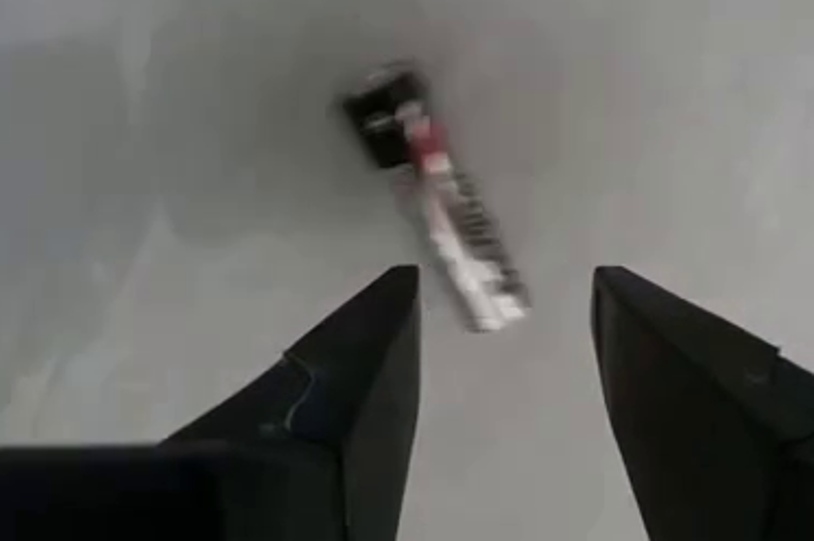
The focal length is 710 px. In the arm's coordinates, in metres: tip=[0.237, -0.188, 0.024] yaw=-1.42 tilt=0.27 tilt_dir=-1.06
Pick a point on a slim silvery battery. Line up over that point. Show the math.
Slim silvery battery: pixel (439, 201)
Going straight down, the gripper lands at: (467, 247)
Offset right in the picture ≈ -0.005 m
Offset up in the picture ≈ 0.009 m
Picture right, in the arm's axes = (cos(yaw), sin(yaw)) = (cos(-1.42), sin(-1.42)) = (0.150, -0.989)
Picture up, in the arm's axes = (-sin(yaw), cos(yaw)) = (0.989, 0.150)
Move = offset right × picture right + offset up × picture up = -0.005 × (0.150, -0.989) + 0.009 × (0.989, 0.150) = (0.008, 0.006) m
Target = tip + move = (0.237, -0.188) + (0.008, 0.006) = (0.245, -0.182) m
Length of the move = √(0.008² + 0.006²) = 0.010 m
Lined up to begin with (within 0.02 m)? 0.010 < 0.02, so yes
